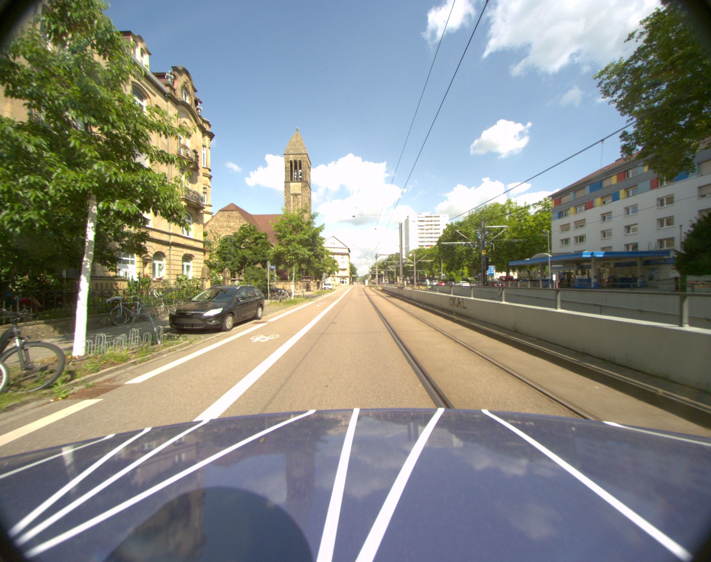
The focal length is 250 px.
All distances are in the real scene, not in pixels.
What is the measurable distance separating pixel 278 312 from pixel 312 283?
3233 cm

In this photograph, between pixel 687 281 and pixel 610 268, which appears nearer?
pixel 687 281

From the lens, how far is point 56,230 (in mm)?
5104

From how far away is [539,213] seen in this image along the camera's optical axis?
58.8 m

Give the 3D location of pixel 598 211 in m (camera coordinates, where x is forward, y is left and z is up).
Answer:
(42.31, -40.94, 12.21)

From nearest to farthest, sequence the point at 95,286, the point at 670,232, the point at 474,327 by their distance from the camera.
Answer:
1. the point at 474,327
2. the point at 95,286
3. the point at 670,232

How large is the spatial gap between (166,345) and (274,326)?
3630 mm

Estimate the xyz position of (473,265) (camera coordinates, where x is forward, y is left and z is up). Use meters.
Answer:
(71.42, -33.48, 5.20)

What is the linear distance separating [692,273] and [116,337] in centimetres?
3516

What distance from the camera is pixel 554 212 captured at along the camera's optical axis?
51.8 m

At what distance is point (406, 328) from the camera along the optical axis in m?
8.81

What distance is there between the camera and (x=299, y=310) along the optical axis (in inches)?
608

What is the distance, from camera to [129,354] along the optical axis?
571 centimetres

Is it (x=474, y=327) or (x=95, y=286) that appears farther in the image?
(x=95, y=286)

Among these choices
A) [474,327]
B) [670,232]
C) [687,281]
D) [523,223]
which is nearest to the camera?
[474,327]

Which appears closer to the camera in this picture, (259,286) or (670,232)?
(259,286)

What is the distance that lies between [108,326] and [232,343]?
520 cm

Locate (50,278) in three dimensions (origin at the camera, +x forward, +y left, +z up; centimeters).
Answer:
(1041, 1277, 20)

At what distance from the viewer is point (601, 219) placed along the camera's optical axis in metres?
41.9

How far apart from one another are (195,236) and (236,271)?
21.2m

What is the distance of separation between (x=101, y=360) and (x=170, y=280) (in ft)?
57.2

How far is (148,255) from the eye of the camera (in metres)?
17.4

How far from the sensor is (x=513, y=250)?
6019 cm
